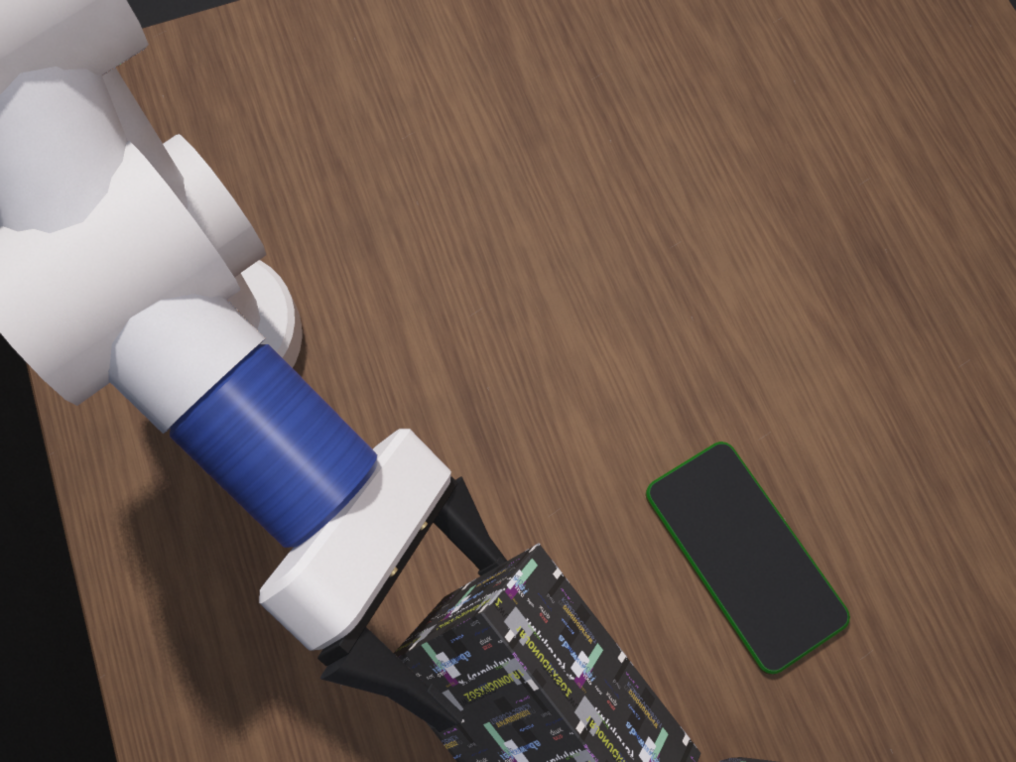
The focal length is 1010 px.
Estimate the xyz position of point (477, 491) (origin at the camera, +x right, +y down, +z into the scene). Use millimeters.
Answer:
(-20, 74, 675)

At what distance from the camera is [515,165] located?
0.757m

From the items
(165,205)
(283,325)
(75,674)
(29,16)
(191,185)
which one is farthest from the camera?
(75,674)

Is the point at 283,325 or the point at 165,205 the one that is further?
the point at 283,325

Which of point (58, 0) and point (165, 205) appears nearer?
point (58, 0)

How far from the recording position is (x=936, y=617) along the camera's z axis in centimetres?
65.0

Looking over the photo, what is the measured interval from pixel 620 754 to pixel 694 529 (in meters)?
0.217

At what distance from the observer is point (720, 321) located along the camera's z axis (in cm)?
71.6

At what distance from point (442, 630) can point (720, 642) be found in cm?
24.2

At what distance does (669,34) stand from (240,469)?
530 millimetres

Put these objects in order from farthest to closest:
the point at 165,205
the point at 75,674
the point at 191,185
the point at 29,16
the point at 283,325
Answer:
the point at 75,674 > the point at 283,325 > the point at 191,185 > the point at 165,205 > the point at 29,16

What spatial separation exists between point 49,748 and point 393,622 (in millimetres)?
322

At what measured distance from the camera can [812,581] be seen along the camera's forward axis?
64.9 cm

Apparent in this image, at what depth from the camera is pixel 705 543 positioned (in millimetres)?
657

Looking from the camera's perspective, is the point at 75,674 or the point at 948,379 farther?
the point at 75,674

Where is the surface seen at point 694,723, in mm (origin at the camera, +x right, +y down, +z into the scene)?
(116, 213, 629)

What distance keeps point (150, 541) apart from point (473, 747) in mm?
288

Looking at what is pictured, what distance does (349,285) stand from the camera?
0.724 metres

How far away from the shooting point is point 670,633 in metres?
0.646

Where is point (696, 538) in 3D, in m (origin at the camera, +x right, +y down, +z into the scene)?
(0.122, 0.102, 0.658)

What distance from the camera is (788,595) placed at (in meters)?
0.646

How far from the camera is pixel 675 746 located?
49.7cm

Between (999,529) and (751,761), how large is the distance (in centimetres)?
24.7
